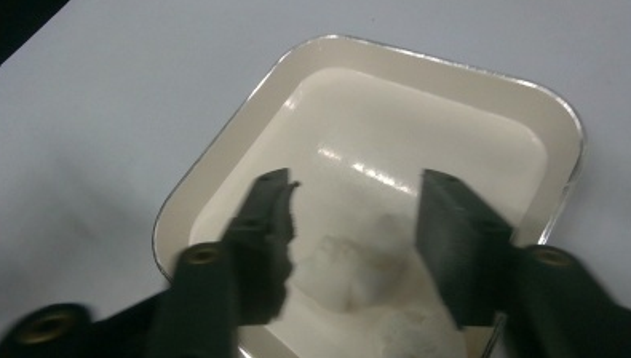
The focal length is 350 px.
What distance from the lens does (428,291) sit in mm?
133

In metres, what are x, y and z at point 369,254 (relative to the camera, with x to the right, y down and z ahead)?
(0.023, 0.032, 0.147)

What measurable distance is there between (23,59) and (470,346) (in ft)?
1.475

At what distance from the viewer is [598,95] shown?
147 millimetres

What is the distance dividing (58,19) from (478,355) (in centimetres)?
46.7

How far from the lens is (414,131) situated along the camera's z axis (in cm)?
16.6

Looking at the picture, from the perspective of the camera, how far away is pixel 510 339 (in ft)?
0.223

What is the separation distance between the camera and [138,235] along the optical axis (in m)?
0.195

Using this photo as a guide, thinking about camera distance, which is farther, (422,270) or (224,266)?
(422,270)

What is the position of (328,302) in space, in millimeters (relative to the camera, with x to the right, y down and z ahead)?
(5, 51, 143)

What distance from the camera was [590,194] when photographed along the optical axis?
0.131 metres

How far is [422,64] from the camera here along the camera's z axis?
0.542 feet

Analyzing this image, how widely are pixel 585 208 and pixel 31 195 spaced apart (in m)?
0.322

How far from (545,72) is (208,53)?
211 millimetres

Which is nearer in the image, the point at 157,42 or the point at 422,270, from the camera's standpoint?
the point at 422,270

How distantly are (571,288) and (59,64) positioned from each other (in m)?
0.400

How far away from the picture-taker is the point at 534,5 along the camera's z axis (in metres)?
0.179

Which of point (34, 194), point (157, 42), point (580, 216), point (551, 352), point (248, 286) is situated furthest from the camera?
point (157, 42)

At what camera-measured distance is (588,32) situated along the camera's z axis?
16.2 centimetres

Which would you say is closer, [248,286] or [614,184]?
[248,286]

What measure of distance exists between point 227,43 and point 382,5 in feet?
0.365

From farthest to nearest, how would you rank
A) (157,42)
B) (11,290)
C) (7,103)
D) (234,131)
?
1. (7,103)
2. (157,42)
3. (11,290)
4. (234,131)

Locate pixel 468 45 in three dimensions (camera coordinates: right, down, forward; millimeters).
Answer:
(81, -70, 181)
